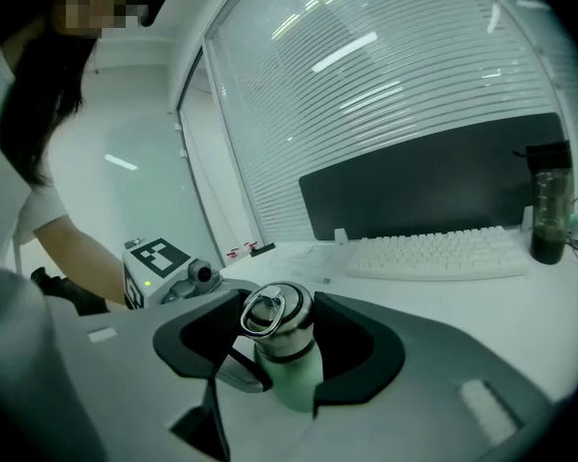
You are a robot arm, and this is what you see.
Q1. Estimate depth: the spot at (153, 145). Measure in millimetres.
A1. Approximately 991 millimetres

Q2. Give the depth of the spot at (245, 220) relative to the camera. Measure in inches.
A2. Approximately 71.3 inches

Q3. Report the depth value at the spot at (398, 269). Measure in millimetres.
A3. Approximately 245 millimetres

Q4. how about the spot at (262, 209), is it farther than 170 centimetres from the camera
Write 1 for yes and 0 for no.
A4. 0

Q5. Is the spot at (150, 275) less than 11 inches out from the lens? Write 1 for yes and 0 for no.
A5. 1

